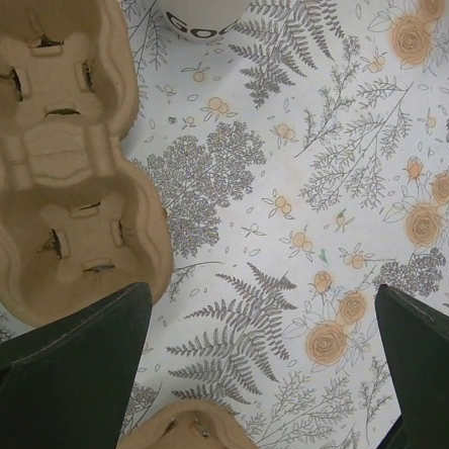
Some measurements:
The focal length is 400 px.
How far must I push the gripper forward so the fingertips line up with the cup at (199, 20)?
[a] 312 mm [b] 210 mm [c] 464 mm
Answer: [b]
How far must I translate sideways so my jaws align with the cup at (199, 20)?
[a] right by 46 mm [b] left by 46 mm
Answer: [b]
